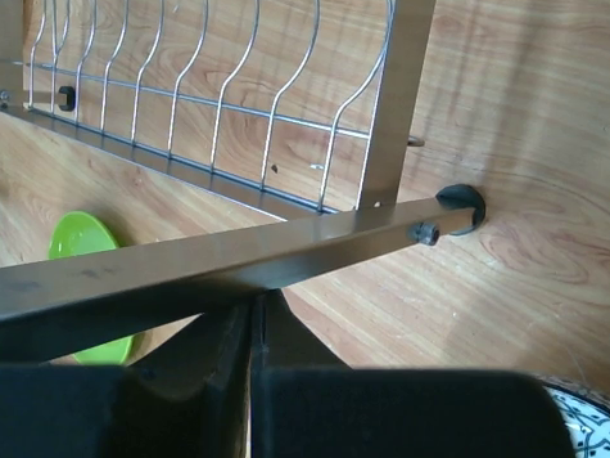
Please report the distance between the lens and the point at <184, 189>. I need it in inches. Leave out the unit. 14.4
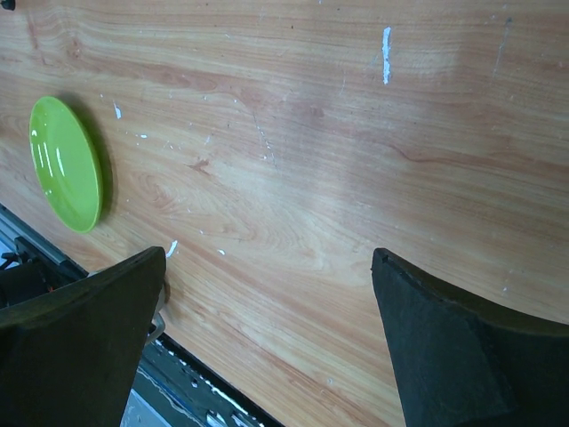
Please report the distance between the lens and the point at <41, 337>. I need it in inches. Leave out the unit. 2.9
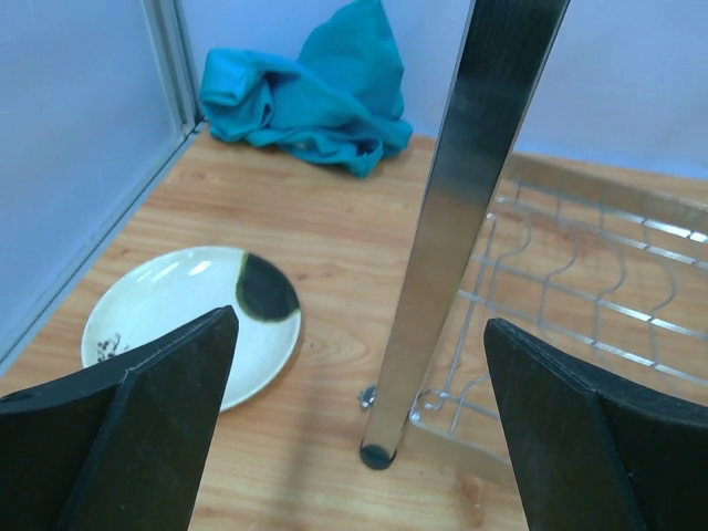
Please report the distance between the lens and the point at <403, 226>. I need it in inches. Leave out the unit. 16.9
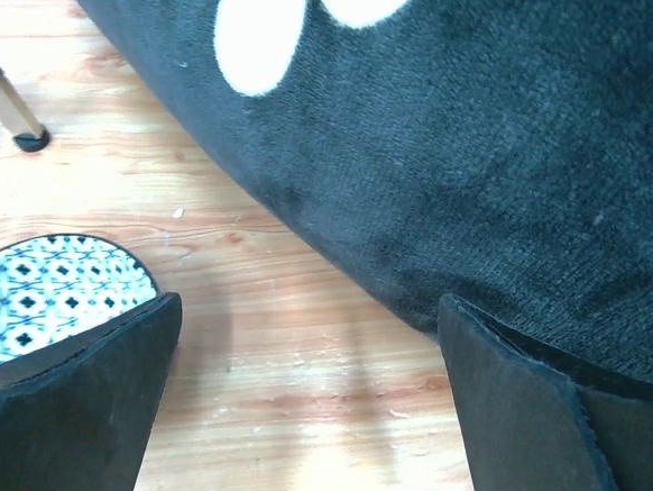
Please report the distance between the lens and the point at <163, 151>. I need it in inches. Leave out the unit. 13.1
